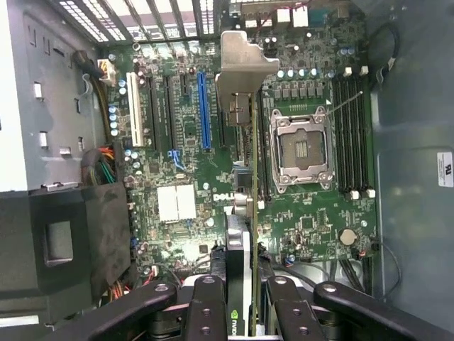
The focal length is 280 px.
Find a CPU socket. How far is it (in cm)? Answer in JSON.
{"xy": [300, 138], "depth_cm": 34.2}
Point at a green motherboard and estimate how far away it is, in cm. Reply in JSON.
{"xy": [172, 172], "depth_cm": 34.2}
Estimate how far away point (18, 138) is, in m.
0.20
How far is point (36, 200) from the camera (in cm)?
19.7
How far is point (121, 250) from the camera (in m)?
0.30
